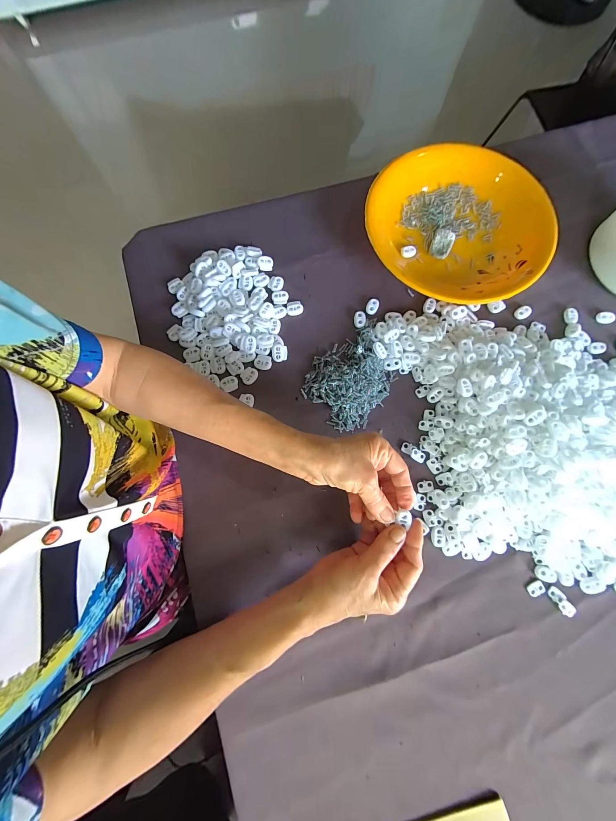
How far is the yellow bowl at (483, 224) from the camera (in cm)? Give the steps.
Opposite edges: (364, 223), (558, 224)
Real size: about 26.5 cm
Apparent size = sqrt((558 - 364)^2 + (224 - 223)^2) = 194 px
Focal length: about 290 px
Depth = focal length * real size / apparent size = 290 * 26.5 / 194 = 39.6 cm
